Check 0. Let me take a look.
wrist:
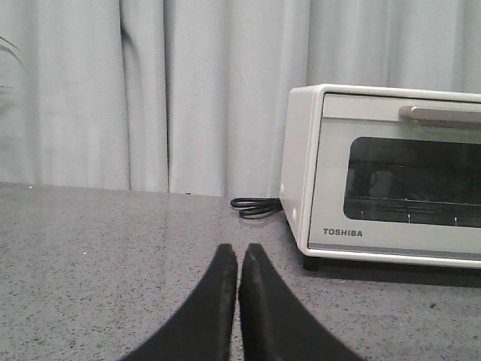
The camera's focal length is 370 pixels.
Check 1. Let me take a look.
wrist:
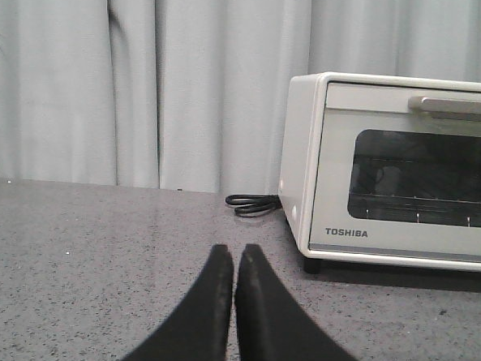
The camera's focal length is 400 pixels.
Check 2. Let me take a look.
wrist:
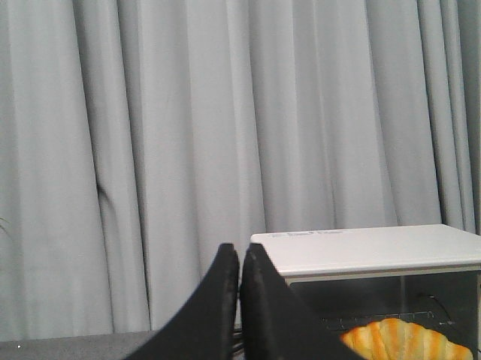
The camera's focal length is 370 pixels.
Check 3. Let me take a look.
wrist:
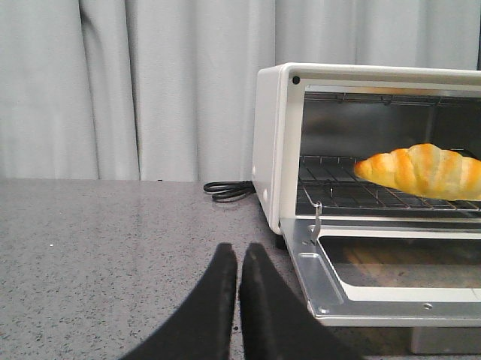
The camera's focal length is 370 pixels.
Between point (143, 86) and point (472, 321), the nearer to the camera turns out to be point (472, 321).
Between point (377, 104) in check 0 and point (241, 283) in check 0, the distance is 31.0cm.
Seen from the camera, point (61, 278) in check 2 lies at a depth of 74.8cm.
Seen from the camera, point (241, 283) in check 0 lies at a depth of 10.4cm.
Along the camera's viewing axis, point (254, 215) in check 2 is 75.8cm out.
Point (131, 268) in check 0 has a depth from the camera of 40.1cm.
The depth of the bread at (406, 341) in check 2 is 45.1cm.
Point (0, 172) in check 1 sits 69.8cm from the camera.
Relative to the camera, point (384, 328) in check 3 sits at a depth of 29.0cm.
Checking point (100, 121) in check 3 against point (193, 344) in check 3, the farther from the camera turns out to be point (100, 121) in check 3.
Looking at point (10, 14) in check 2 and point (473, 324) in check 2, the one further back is point (10, 14) in check 2.
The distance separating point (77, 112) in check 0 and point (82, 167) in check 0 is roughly 10.2cm.
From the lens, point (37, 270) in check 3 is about 36.1cm away.
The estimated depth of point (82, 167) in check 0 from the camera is 69.9cm.
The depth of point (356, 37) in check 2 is 76.2cm.
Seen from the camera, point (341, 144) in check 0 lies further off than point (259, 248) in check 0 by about 27.2cm.
